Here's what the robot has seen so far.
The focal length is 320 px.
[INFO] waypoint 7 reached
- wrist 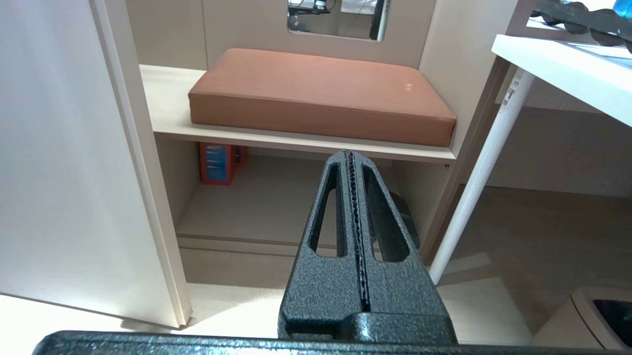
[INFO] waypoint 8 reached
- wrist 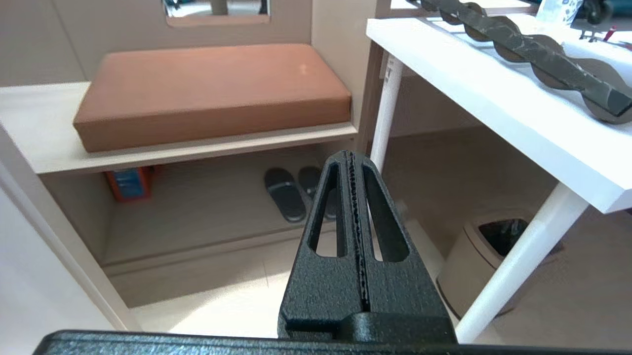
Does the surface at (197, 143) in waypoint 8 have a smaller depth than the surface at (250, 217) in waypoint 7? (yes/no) yes
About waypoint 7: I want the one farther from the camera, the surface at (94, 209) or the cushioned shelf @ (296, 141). the cushioned shelf @ (296, 141)
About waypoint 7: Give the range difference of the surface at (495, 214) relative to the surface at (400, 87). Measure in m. 0.352 m
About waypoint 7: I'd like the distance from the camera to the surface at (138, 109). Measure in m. 0.512 m
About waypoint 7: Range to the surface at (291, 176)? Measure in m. 1.275 m
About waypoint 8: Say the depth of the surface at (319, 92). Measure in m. 0.901 m
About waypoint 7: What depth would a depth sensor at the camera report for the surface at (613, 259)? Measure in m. 1.206 m
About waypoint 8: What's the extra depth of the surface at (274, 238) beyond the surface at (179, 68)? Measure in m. 0.161 m
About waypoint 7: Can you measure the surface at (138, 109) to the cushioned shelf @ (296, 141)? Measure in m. 0.391 m
